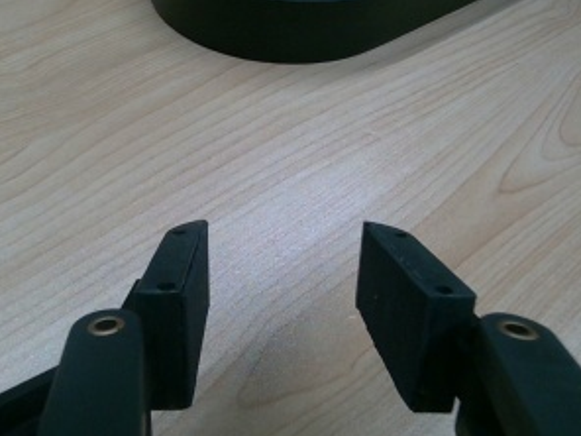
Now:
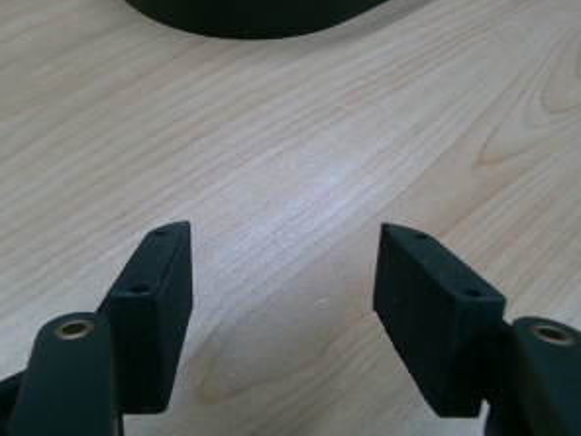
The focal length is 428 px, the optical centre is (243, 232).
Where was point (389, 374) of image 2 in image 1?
hidden
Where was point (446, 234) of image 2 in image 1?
[467, 259]
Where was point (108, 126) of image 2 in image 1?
[150, 143]
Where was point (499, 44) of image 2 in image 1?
[520, 76]
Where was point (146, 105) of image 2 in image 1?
[185, 123]
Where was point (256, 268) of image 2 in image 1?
[290, 283]
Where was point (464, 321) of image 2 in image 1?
on the gripper
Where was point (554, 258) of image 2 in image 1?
[569, 285]
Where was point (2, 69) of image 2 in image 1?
[50, 83]
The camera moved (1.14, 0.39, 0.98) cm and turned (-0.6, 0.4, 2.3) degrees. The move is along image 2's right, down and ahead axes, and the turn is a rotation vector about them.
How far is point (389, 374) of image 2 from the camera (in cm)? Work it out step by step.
Match in image 1: hidden, so can't triangulate
Depth ≈ 11.6 cm
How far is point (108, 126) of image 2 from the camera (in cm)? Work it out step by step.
Match in image 1: (150, 143)
Lens distortion: small
Corrected for the turn = (150, 143) rotated by (0.6, -0.4, -2.3) degrees = (143, 142)
Disparity in x = 143 - 108 = 35 px
Pixels from centre = 143 - 243 = -100 px
Depth = (focal length * move right - pixels from centre * move ahead) / disparity = (428 * 1.14 - (-100) * 0.98) / 35 = (487.92 - (-98)) / 35 = 585.92 / 35 = 16.7 cm
